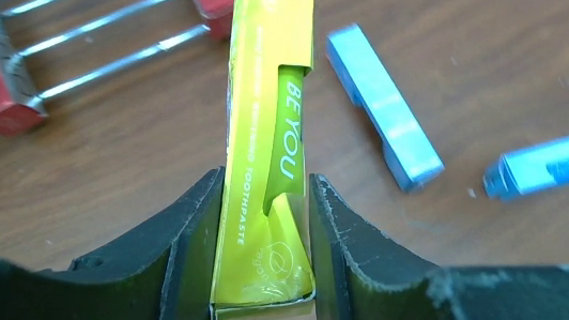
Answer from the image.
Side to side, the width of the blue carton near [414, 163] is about 3.6 centimetres.
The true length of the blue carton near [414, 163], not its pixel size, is 16.5 centimetres.
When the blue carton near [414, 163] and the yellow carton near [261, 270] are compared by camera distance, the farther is the blue carton.
